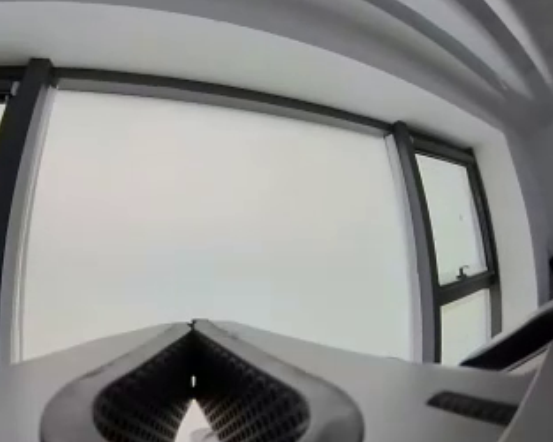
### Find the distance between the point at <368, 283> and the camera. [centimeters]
roughly 113.6 cm

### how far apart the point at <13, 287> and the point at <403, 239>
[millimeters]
roughly 1538 mm

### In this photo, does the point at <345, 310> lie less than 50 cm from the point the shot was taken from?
no

